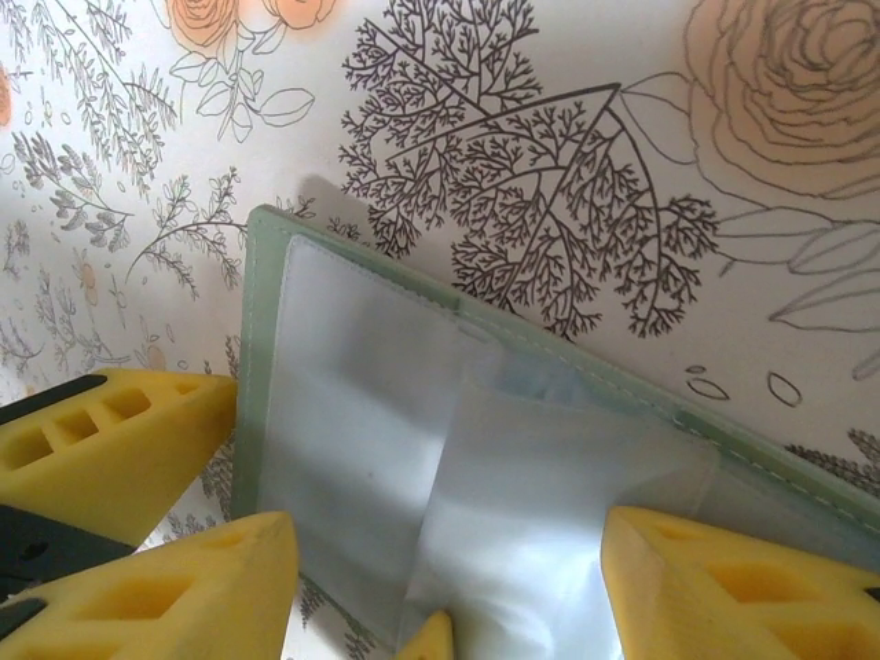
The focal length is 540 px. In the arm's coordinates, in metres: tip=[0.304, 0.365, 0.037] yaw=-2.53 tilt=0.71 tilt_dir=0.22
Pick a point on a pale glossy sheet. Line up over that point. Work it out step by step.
Pale glossy sheet: at (550, 510)
Where the gripper would land: (491, 504)
Offset right in the picture ≈ 0.012 m
Offset up in the picture ≈ 0.001 m
Picture right, in the arm's axes = (cos(yaw), sin(yaw)) = (cos(-2.53), sin(-2.53)) = (-0.819, -0.574)
Picture up, in the arm's axes = (-sin(yaw), cos(yaw)) = (0.574, -0.819)
Move = offset right · picture right + offset up · picture up = 0.012 · (-0.819, -0.574) + 0.001 · (0.574, -0.819) = (-0.009, -0.008) m
Goal = tip + move = (0.304, 0.365) + (-0.009, -0.008) = (0.295, 0.357) m
Distance to move = √((-0.009)² + (-0.008)²) = 0.012 m
Lined up before the move (within 0.02 m)? 0.012 < 0.02, so yes
